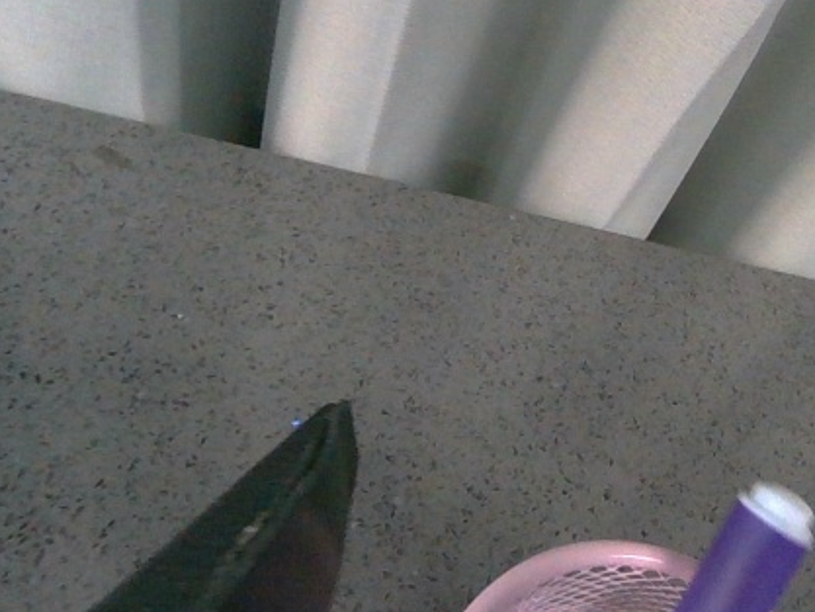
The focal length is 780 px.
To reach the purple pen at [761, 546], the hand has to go right.
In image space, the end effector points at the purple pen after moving down.
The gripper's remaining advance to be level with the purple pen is 1.8cm.
